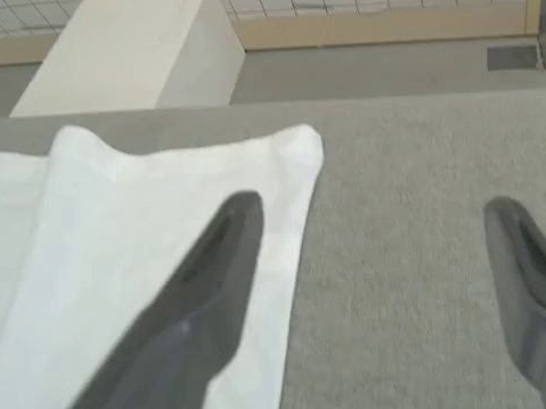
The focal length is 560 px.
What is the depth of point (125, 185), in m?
0.31
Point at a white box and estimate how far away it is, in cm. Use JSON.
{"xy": [148, 52], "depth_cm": 76.6}
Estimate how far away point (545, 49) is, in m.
0.81
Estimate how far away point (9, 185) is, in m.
0.33
